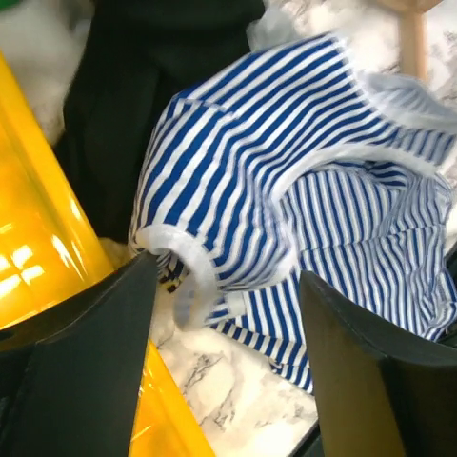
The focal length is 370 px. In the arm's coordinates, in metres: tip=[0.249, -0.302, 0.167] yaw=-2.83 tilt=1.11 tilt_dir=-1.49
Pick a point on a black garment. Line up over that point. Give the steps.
Black garment: at (149, 48)
Where the gripper would land: (198, 284)
Gap right in the image ≈ -0.026 m
Gap up in the image ≈ 0.134 m
Image right, in the arm's axes = (cos(yaw), sin(yaw)) = (cos(-2.83), sin(-2.83)) = (-0.952, -0.307)
Image up, in the arm's axes = (-sin(yaw), cos(yaw)) = (0.307, -0.952)
Move = gap right × image right + gap up × image up = -0.026 × (-0.952, -0.307) + 0.134 × (0.307, -0.952) = (0.066, -0.120) m
Goal = tip + move = (0.249, -0.302) + (0.066, -0.120) = (0.315, -0.422) m
Length of the move = √(0.066² + (-0.120)²) = 0.137 m
Lined up before the move (within 0.02 m)? 0.137 ≥ 0.02, so no
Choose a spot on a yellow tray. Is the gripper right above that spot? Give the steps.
Yellow tray: at (18, 249)
Where the gripper would land: (198, 284)
Gap right in the image ≈ -0.090 m
Gap up in the image ≈ 0.025 m
Image right, in the arm's axes = (cos(yaw), sin(yaw)) = (cos(-2.83), sin(-2.83)) = (-0.952, -0.307)
Image up, in the arm's axes = (-sin(yaw), cos(yaw)) = (0.307, -0.952)
Move = gap right × image right + gap up × image up = -0.090 × (-0.952, -0.307) + 0.025 × (0.307, -0.952) = (0.093, 0.004) m
Goal = tip + move = (0.249, -0.302) + (0.093, 0.004) = (0.342, -0.298) m
Length of the move = √(0.093² + 0.004²) = 0.093 m
Lined up (within 0.02 m)? 0.093 ≥ 0.02, so no
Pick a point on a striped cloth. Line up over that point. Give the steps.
Striped cloth: at (288, 111)
Where the gripper would land: (198, 284)
Gap right in the image ≈ 0.081 m
Gap up in the image ≈ 0.130 m
Image right, in the arm's axes = (cos(yaw), sin(yaw)) = (cos(-2.83), sin(-2.83)) = (-0.952, -0.307)
Image up, in the arm's axes = (-sin(yaw), cos(yaw)) = (0.307, -0.952)
Move = gap right × image right + gap up × image up = 0.081 × (-0.952, -0.307) + 0.130 × (0.307, -0.952) = (-0.037, -0.149) m
Goal = tip + move = (0.249, -0.302) + (-0.037, -0.149) = (0.212, -0.451) m
Length of the move = √((-0.037)² + (-0.149)²) = 0.154 m
Lined up before the move (within 0.02 m)? 0.154 ≥ 0.02, so no
